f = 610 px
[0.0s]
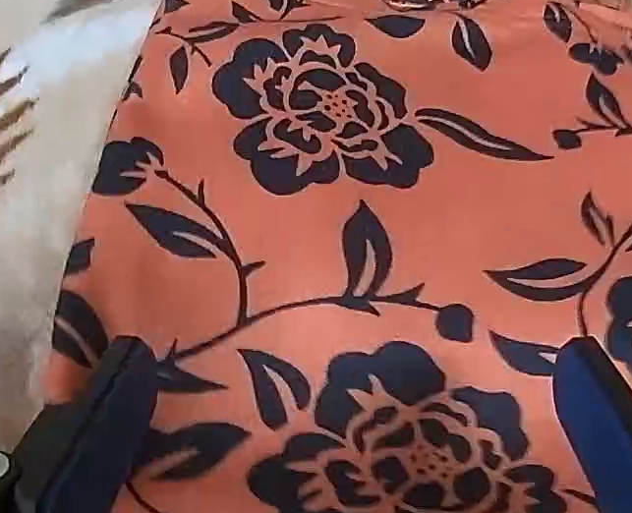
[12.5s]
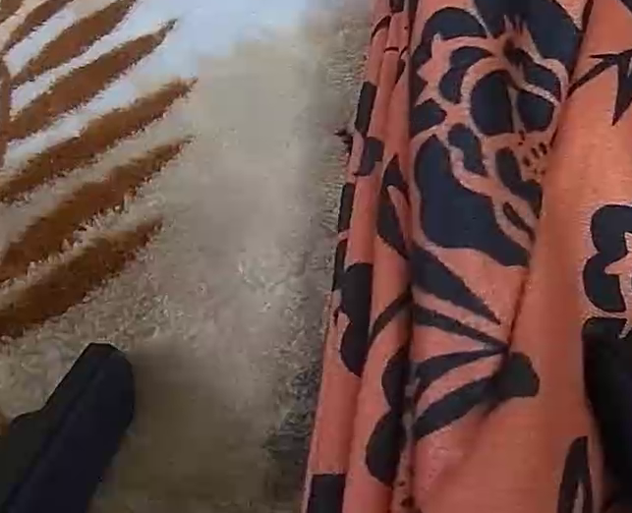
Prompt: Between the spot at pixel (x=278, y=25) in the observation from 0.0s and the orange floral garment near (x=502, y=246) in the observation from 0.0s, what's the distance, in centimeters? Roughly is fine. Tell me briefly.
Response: ~12 cm

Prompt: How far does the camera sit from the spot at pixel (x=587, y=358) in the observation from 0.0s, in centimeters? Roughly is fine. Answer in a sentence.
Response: It's 10 cm away.

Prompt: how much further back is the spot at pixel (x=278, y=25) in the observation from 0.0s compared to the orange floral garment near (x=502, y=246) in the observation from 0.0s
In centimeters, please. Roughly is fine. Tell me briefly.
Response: 5 cm, approximately.

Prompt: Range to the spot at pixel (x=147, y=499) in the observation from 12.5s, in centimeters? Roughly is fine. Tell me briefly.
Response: Close to 10 cm.

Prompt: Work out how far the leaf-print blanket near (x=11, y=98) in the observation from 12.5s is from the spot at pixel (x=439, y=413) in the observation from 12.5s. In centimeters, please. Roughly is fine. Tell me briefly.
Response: Somewhere around 13 cm.

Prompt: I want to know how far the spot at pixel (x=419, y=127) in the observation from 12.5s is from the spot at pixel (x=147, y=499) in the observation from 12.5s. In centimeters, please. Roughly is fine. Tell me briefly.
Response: ~8 cm

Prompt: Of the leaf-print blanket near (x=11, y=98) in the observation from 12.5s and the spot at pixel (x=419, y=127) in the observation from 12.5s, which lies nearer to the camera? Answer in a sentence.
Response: It looks like the spot at pixel (x=419, y=127) in the observation from 12.5s is nearer.

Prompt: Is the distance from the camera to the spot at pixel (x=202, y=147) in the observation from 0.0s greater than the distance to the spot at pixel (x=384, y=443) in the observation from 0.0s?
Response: yep

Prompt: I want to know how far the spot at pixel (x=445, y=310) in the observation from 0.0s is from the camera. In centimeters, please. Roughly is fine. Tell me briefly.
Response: Depth: 17 cm.

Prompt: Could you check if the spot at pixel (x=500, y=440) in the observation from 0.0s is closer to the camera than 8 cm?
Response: nope

